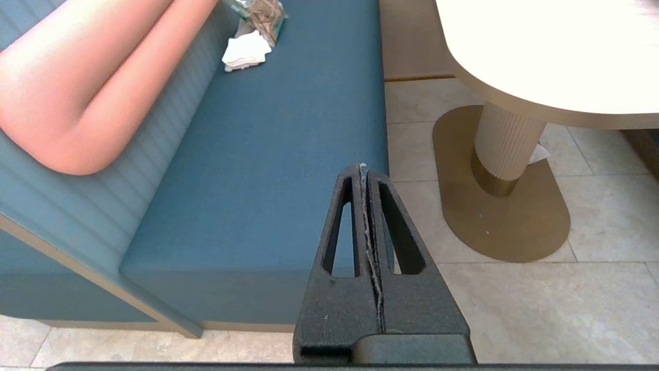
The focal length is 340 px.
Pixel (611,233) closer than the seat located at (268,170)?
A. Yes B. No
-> B. No
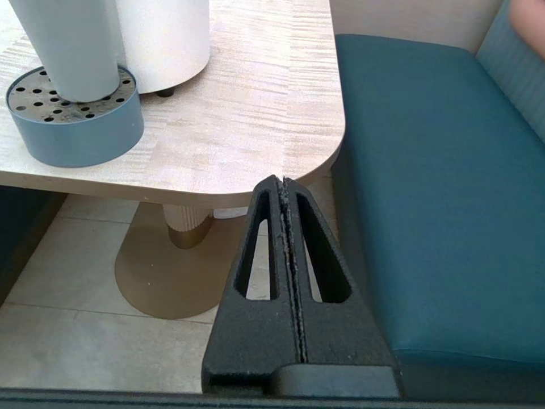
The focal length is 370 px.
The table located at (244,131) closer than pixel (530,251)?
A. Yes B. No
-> A. Yes
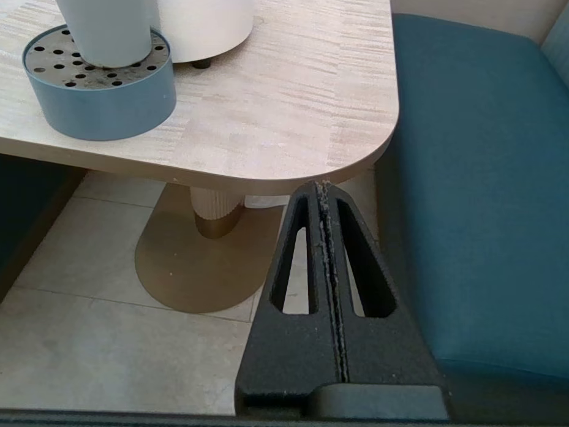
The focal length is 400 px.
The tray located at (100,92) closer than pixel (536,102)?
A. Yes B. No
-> A. Yes
